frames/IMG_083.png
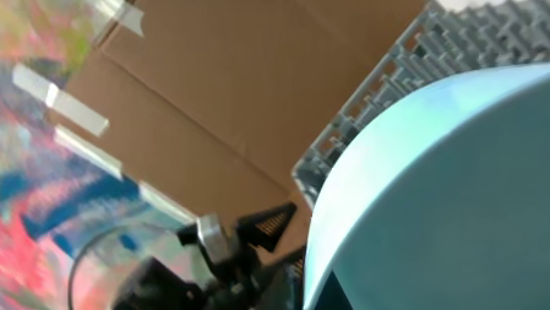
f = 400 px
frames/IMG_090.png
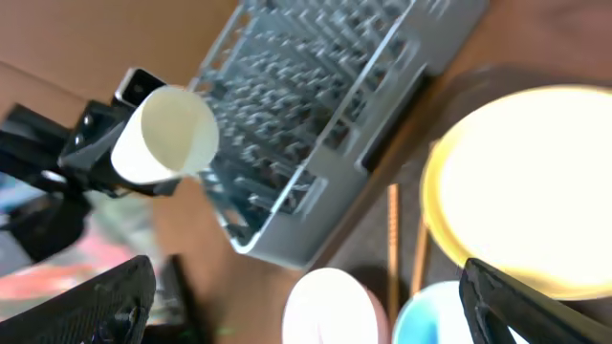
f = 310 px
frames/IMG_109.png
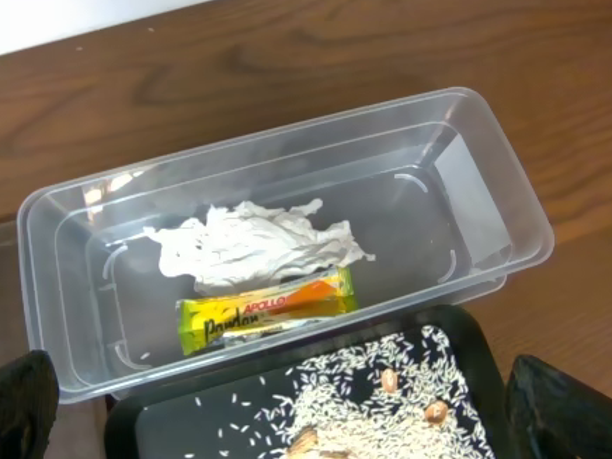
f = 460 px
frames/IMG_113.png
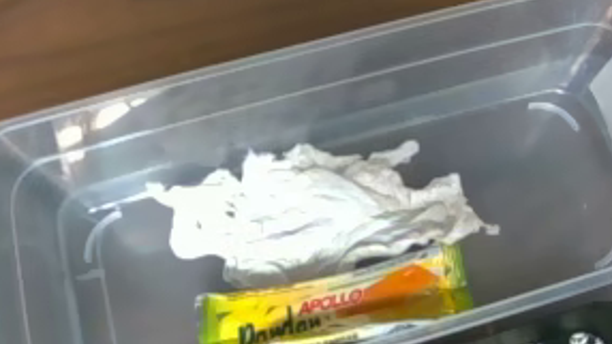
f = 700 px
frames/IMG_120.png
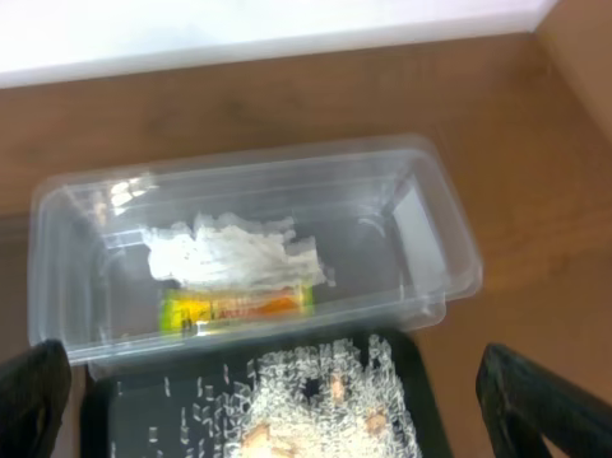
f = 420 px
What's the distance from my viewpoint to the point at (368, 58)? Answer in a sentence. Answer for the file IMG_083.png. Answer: The camera is separated from the point at (368, 58) by 96.0 cm.
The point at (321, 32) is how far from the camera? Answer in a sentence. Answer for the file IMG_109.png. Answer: The point at (321, 32) sits 46.9 cm from the camera.
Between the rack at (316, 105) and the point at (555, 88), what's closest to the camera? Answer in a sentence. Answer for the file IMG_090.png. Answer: Of the two, the rack at (316, 105) and the point at (555, 88), the one nearest the camera is the point at (555, 88).
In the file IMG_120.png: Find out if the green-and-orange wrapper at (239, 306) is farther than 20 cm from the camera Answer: yes
